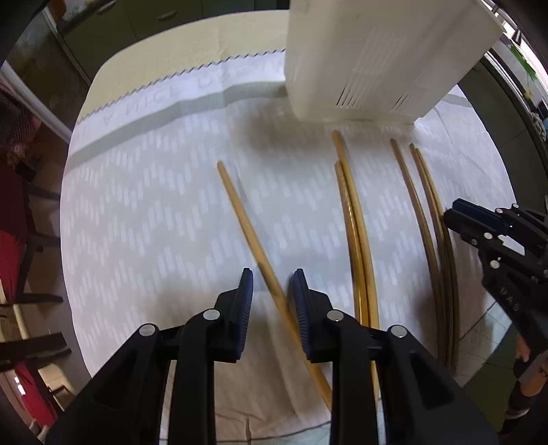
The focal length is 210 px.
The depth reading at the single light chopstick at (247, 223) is 13.3 cm.
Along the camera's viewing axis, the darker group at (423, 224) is 14.0 cm out.
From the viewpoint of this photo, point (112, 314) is 11.6 cm away.
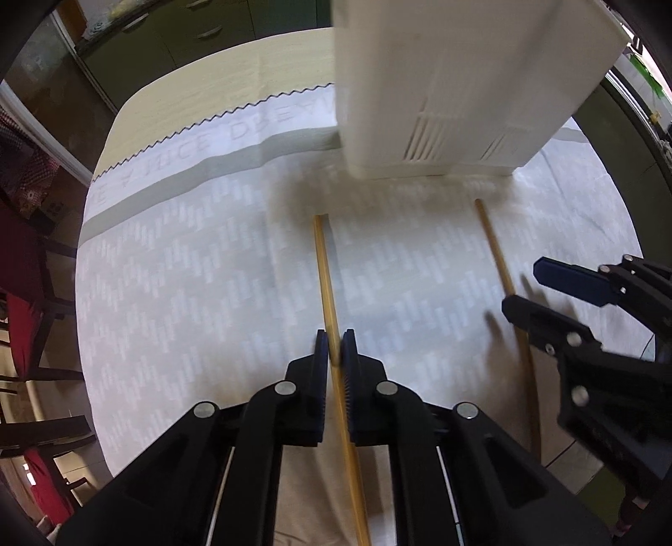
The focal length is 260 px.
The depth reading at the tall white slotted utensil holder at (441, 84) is 7.6 cm.
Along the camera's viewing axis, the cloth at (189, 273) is 13.7 cm out.
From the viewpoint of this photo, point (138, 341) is 12.7 cm away.
